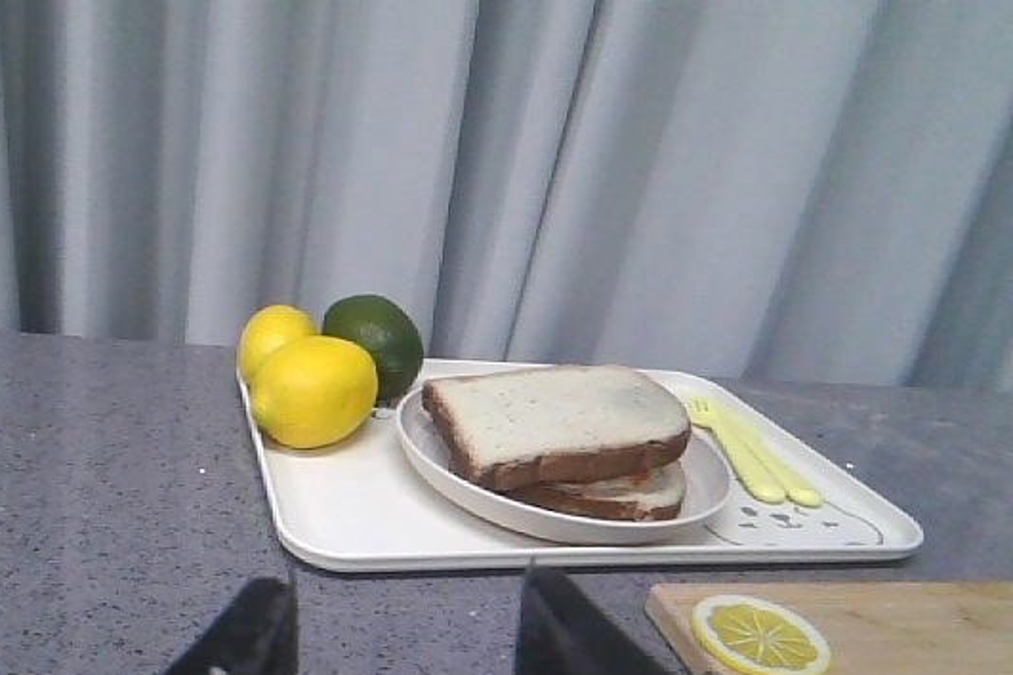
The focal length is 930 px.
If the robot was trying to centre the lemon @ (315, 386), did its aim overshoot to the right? yes
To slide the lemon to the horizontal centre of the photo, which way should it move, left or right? right
